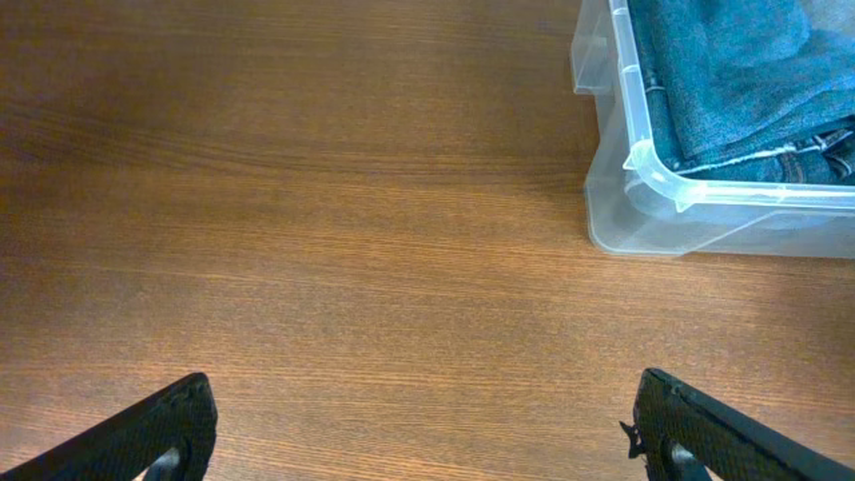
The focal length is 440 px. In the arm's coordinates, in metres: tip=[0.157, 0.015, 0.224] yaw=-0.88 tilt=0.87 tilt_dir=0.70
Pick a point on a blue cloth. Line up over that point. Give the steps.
Blue cloth: pixel (750, 74)
Where the gripper would land: (428, 421)
Offset right in the picture ≈ 0.211 m
Offset up in the picture ≈ 0.211 m
Picture right, in the arm's axes = (cos(yaw), sin(yaw)) = (cos(-0.88), sin(-0.88)) = (0.637, -0.771)
Picture up, in the arm's axes = (-sin(yaw), cos(yaw)) = (0.771, 0.637)
Move = offset right × picture right + offset up × picture up = 0.211 × (0.637, -0.771) + 0.211 × (0.771, 0.637) = (0.297, -0.028) m
New position = tip + move = (0.157, 0.015) + (0.297, -0.028) = (0.454, -0.013) m
Length of the move = √(0.297² + (-0.028)²) = 0.298 m
Lined up before the move (within 0.02 m)? 0.298 ≥ 0.02, so no
